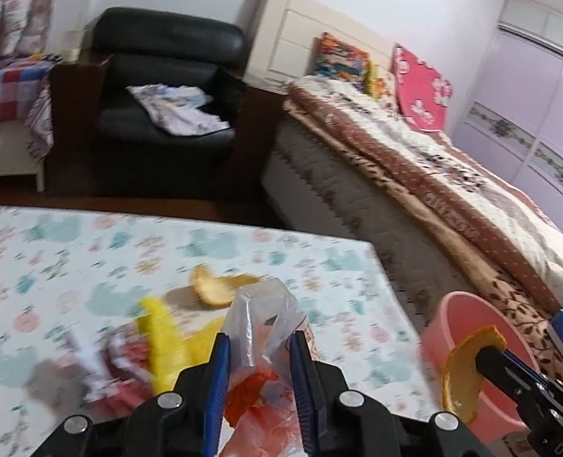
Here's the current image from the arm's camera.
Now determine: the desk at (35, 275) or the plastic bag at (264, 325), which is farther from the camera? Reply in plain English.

That's the desk.

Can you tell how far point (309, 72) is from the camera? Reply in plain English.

Somewhere near 176.0 cm.

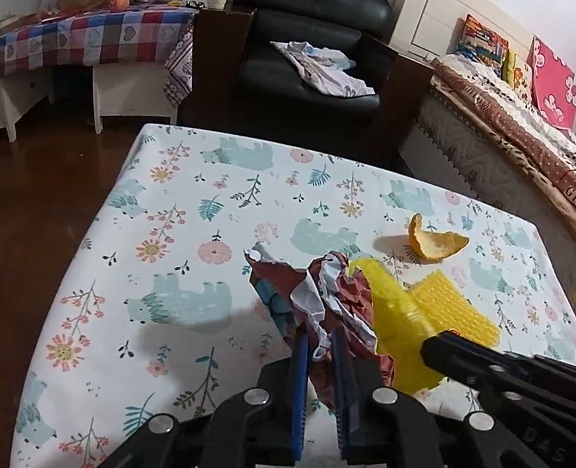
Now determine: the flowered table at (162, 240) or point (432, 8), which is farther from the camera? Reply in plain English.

That's point (432, 8).

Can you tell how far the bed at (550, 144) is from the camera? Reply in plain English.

Somewhere near 68.8 cm.

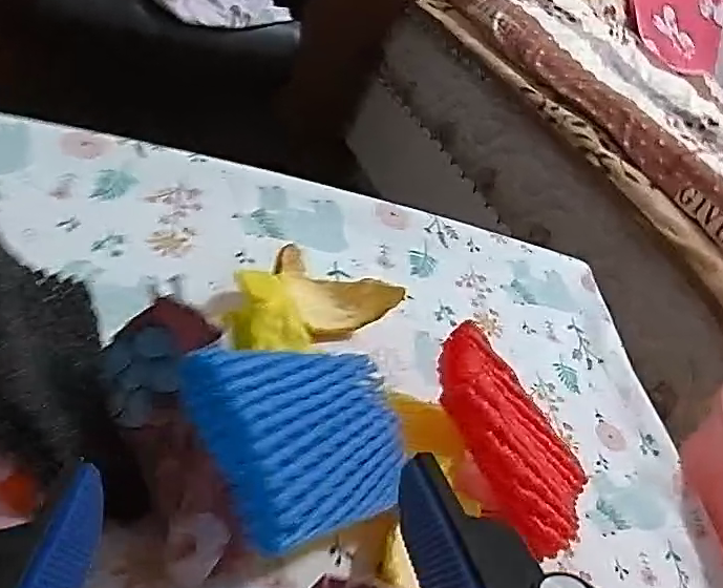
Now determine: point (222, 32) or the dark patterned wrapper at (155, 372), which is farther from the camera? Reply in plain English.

That's point (222, 32).

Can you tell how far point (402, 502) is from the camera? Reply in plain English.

Somewhere near 11.9 cm.

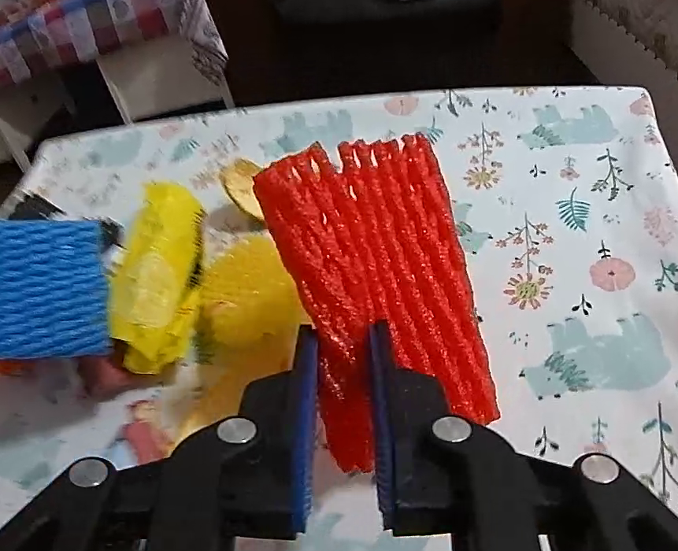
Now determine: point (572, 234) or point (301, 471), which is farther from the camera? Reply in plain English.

That's point (572, 234).

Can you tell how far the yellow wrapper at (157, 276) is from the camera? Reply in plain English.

Somewhere near 21.3 cm.

